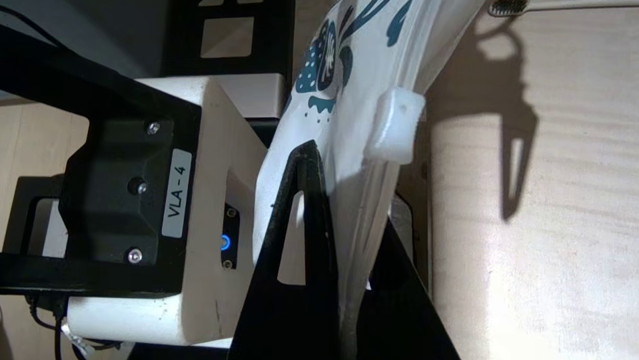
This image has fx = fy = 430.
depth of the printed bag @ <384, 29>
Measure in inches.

3.4 inches

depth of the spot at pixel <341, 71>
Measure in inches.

4.0 inches

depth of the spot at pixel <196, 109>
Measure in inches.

8.2 inches

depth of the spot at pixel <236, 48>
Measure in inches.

19.3 inches

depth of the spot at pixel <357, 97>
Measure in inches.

3.5 inches

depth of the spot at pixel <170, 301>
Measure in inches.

7.4 inches

